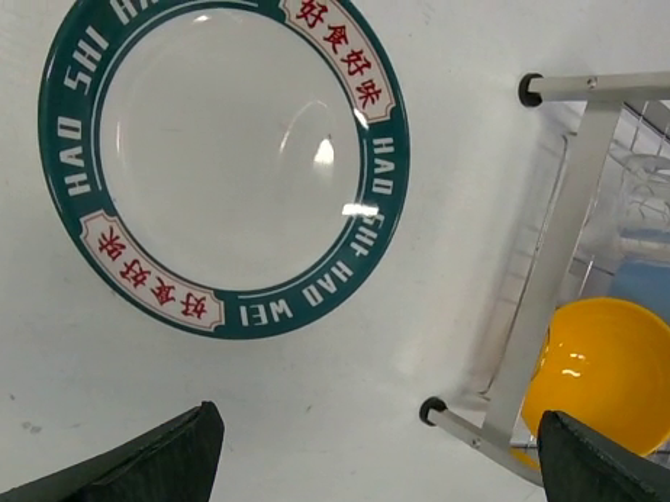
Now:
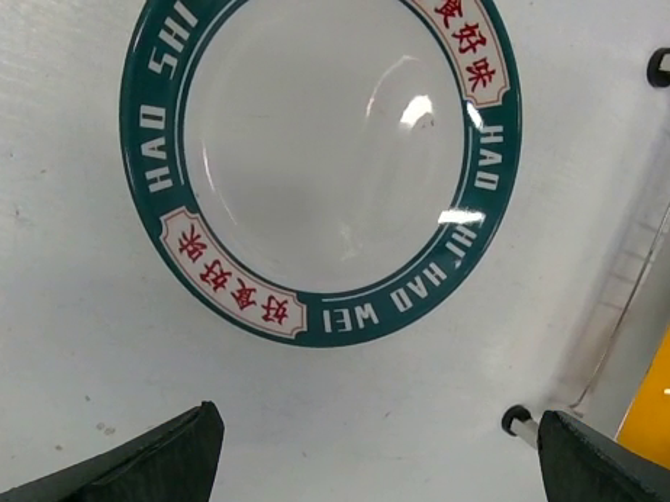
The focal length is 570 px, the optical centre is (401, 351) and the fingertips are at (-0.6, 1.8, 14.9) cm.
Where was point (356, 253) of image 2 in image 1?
[267, 255]
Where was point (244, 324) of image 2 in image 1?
[164, 318]
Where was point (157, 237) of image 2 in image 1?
[77, 236]
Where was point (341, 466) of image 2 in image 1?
[268, 459]
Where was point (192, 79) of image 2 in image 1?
[105, 95]
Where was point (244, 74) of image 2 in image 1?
[154, 92]
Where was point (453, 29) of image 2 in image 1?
[341, 55]
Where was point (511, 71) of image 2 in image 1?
[395, 90]
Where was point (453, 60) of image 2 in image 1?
[343, 81]
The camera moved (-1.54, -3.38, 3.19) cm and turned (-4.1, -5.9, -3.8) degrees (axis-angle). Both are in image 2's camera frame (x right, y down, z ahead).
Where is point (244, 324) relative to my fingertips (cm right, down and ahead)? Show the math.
In image 1: (164, 318)
Lens distortion: small
Corrected for the turn = (164, 318) rotated by (4.1, 5.9, 3.8) degrees = (233, 265)
Disparity in y = 265 − 324 = -59 px
Pixels from centre = 265 − 351 = -86 px
Depth = (focal length × move down − pixels from centre × move ahead) ÷ disparity = (570 × (-3.38) − (-86) × 3.19) ÷ (-59) = (-1926.6 − (-274.34)) ÷ (-59) = -1652.26 ÷ (-59) = 28.0 cm
Right of the camera = (x − centre x) × depth ÷ focal length = (244 − 401) × 28.0 ÷ 570 = -7.7 cm
Down from the camera = (y − centre y) × depth ÷ focal length = (324 − 351) × 28.0 ÷ 570 = -1.3 cm
Offset = (right, down, depth) − fingertips = (-7.7, -1.3, 28.0) − (-0.6, 1.8, 14.9) = (-7.1, -3.1, 13.1) cm
Between the fingers? no
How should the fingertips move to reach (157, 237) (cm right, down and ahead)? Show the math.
In image 1: (77, 236)
Lens distortion: small
Corrected for the turn = (77, 236) rotated by (4.1, 5.9, 3.8) degrees = (155, 181)
Disparity in y = 181 − 237 = -56 px
Pixels from centre = 181 − 351 = -170 px
Depth = (focal length × move down − pixels from centre × move ahead) ÷ disparity = (570 × (-3.38) − (-170) × 3.19) ÷ (-56) = (-1926.6 − (-542.3)) ÷ (-56) = -1384.3 ÷ (-56) = 24.7 cm
Right of the camera = (x − centre x) × depth ÷ focal length = (157 − 401) × 24.7 ÷ 570 = -10.6 cm
Down from the camera = (y − centre y) × depth ÷ focal length = (237 − 351) × 24.7 ÷ 570 = -4.9 cm
Offset = (right, down, depth) − fingertips = (-10.6, -4.9, 24.7) − (-0.6, 1.8, 14.9) = (-10.0, -6.7, 9.8) cm
Between the fingers? no
